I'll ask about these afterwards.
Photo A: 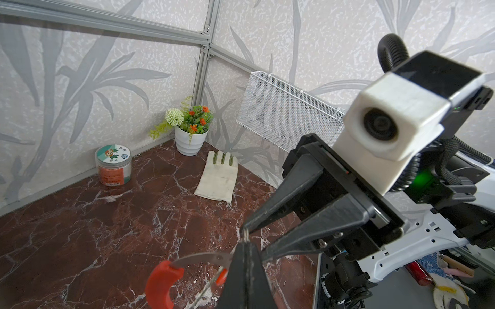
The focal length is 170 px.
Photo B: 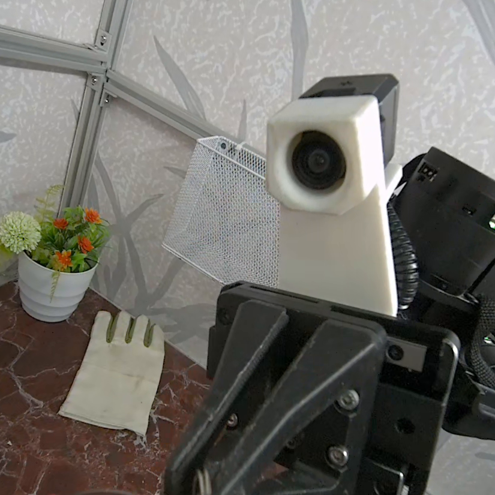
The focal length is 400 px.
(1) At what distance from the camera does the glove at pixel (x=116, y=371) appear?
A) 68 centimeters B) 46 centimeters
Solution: A
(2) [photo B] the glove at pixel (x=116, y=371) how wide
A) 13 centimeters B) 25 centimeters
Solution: A
